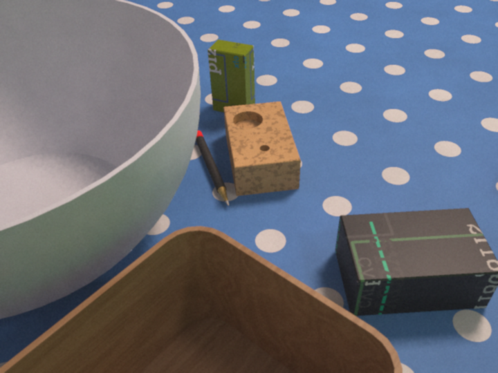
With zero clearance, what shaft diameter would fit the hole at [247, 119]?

2.3 cm.

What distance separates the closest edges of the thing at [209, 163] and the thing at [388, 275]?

7.8 cm.

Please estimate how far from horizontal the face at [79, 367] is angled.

90 deg.

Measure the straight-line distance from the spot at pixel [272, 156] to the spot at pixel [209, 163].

5.3 cm.

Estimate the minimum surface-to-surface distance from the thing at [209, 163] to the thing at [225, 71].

3.7 cm.

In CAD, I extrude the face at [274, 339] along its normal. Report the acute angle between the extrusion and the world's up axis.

90 deg.

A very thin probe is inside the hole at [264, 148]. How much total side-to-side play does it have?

0.7 cm.

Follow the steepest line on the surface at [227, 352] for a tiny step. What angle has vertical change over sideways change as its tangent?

0 deg.

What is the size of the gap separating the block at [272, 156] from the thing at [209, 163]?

0.6 cm.

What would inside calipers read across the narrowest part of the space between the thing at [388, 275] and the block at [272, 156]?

6.1 cm.

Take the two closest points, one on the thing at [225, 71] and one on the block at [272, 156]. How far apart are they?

2.0 cm.

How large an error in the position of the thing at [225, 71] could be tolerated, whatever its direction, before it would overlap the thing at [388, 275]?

15.9 cm.

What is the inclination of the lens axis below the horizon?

43 deg.

